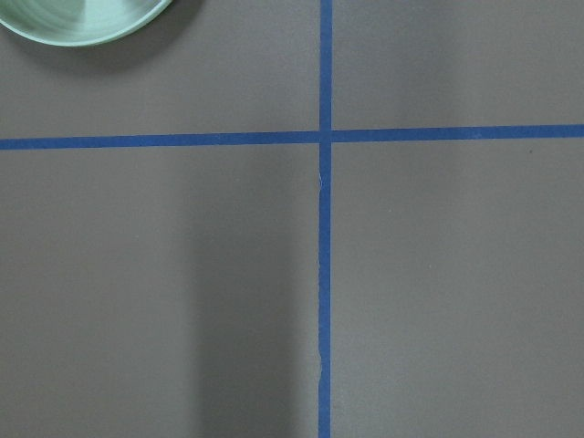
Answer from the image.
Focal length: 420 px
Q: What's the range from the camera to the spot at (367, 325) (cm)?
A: 35.3 centimetres
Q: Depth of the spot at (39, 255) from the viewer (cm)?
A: 38.7 centimetres
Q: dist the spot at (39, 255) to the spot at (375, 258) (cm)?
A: 30.4 centimetres
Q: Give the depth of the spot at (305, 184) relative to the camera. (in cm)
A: 35.8 centimetres
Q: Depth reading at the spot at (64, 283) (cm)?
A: 38.4 centimetres
